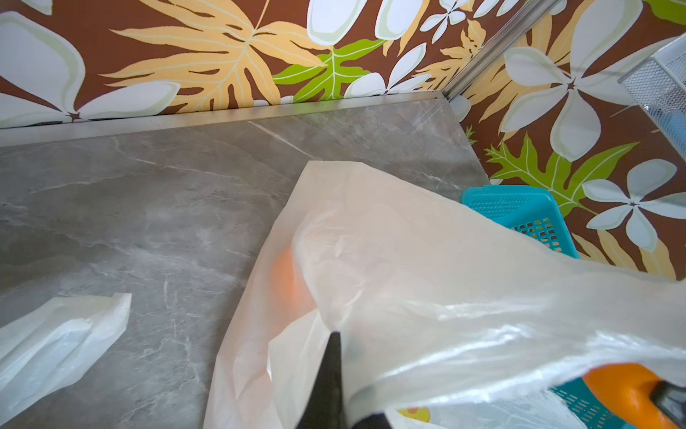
Ranking pixel x=157, y=380 and pixel x=535, y=140 by distance from the camera, which comes out farther?
pixel x=535, y=140
how far away is pixel x=85, y=72 from the camera in this shot
Answer in cm. Leave out the unit.
24
how far away is pixel x=174, y=347 from the camera in this shot
Answer in cm. Leave out the unit.
24
depth of pixel x=83, y=242
Answer in cm. Leave out the unit.
24
Is pixel x=456, y=166 nearer the camera than pixel x=278, y=109, or is it the reverse?
pixel x=278, y=109
What's the straight distance from pixel x=174, y=347 over to pixel x=535, y=140? Answer in cm. Leave out the unit.
72
Quick check: how far is pixel x=85, y=72 from pixel x=456, y=166? Answer in cm. Leave out the unit.
59
Between pixel x=278, y=109 and pixel x=83, y=242, what's the distance? Answer in cm. Leave out the unit.
29
